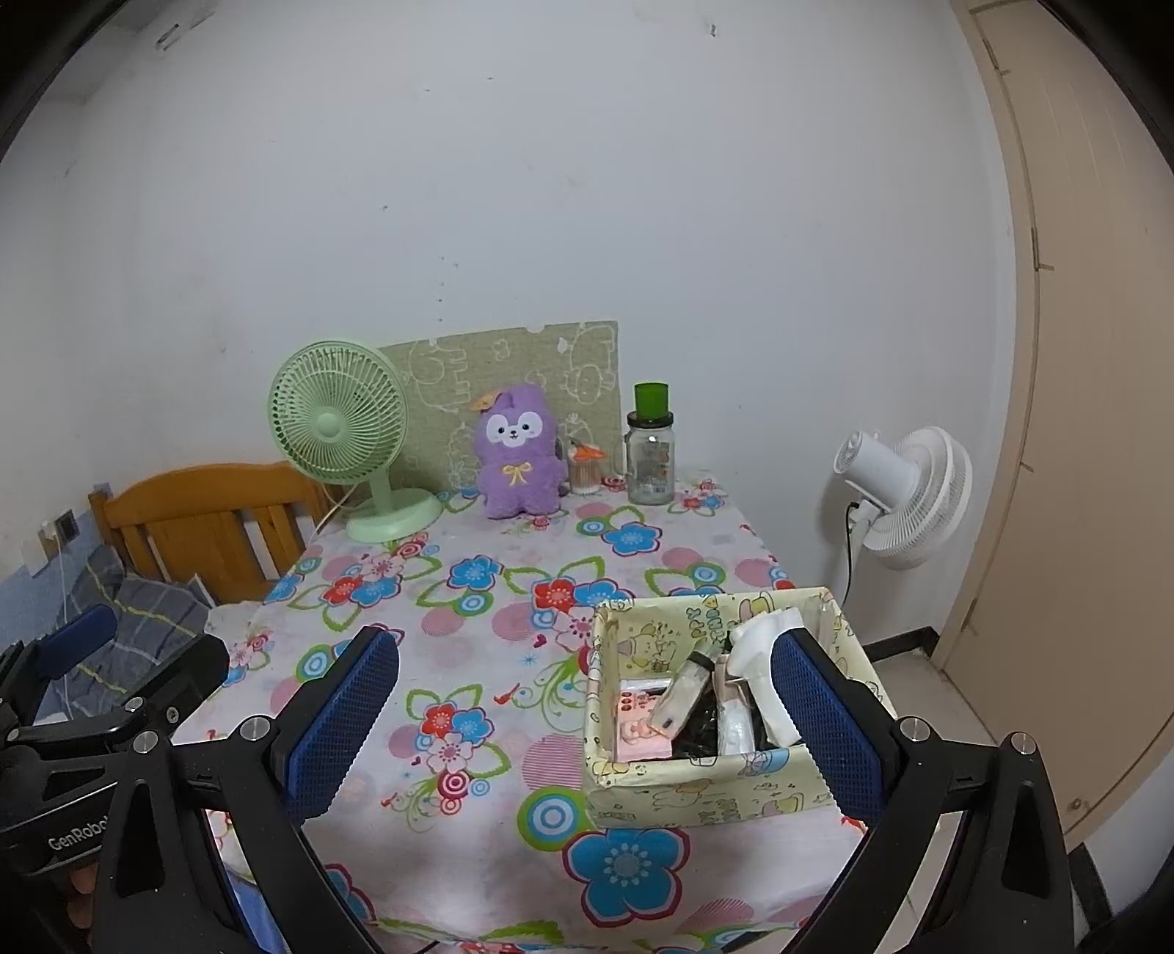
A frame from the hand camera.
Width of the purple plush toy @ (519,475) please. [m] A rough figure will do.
Approximately 0.12 m.
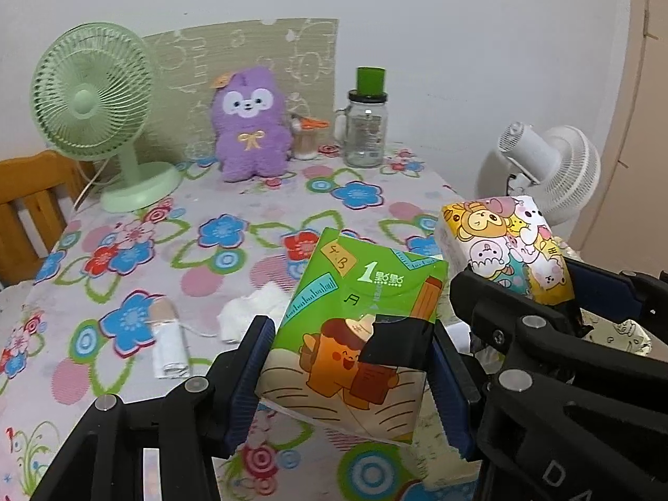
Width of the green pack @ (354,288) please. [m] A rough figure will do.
Approximately 0.05 m.
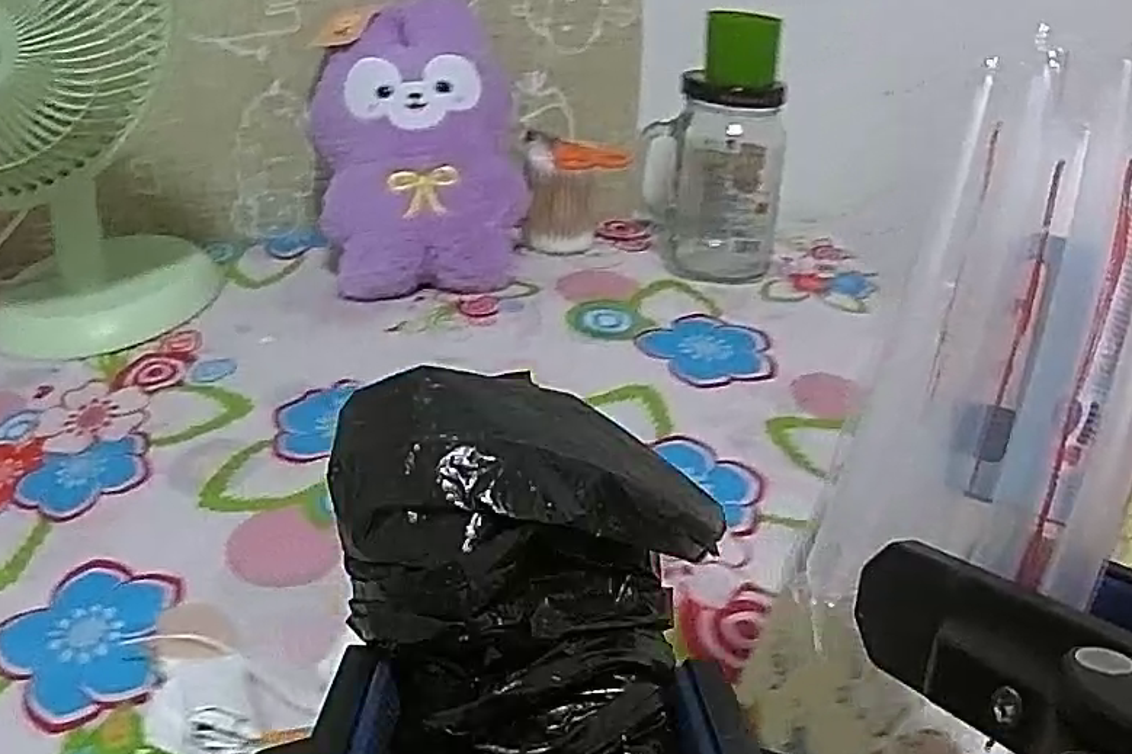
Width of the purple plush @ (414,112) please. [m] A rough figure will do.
Approximately 0.13 m.
